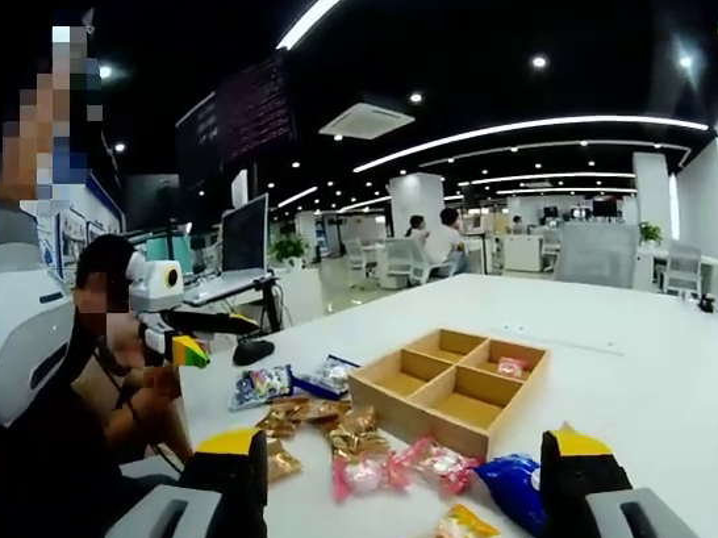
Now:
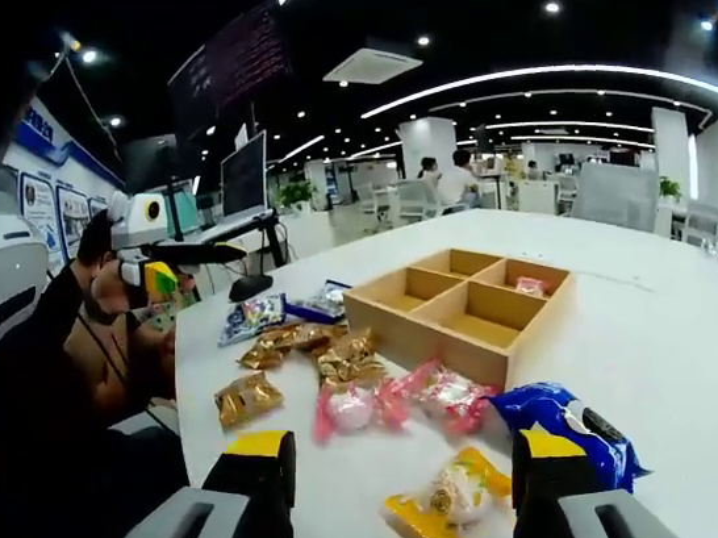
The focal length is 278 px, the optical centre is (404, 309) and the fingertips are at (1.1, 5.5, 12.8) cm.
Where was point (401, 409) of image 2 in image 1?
[404, 477]
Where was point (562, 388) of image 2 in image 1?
[529, 459]
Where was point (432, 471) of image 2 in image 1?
[430, 523]
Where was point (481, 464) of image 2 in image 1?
[468, 517]
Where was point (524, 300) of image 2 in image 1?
[504, 383]
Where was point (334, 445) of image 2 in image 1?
[350, 504]
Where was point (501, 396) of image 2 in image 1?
[483, 466]
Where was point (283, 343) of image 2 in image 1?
[296, 417]
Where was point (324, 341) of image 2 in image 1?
[333, 417]
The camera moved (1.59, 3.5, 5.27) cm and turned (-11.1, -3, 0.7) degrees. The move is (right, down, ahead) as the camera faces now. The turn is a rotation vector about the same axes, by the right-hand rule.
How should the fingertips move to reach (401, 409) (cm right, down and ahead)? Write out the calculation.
Same point in image 1: (404, 477)
Lens distortion: large, but it has little effect on this depth
Without the rotation = (404, 477) rotated by (11.1, 3, -0.7) degrees = (420, 411)
Shift in x = 420 − 401 = 19 px
Pixels from centre = 420 − 404 = 16 px
Depth = (focal length × move right − pixels from centre × move ahead) / shift = (278 × 1.59 − 16 × 5.27) / 19 = (442.02 − 84.32) / 19 = 357.7 / 19 = 18.8 cm
Right of the camera ≈ -0.2 cm
Down from the camera ≈ 7.1 cm
From the fingertips = (right, down, depth) − fingertips = (-0.2, 7.1, 18.8) − (1.1, 5.5, 12.8) = (-1.3, 1.6, 6.0) cm
Would closing now pinch that exact spot? no
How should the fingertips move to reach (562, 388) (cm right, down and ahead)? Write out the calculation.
Same point in image 1: (529, 459)
Lens distortion: too large to triangulate
Estimated depth ≈ 15.1 cm
Right of the camera ≈ 10.0 cm
Down from the camera ≈ 5.1 cm
From the fingertips = (right, down, depth) − fingertips = (10.0, 5.1, 15.1) − (1.1, 5.5, 12.8) = (8.9, -0.4, 2.3) cm
Would closing now pinch that exact spot? no
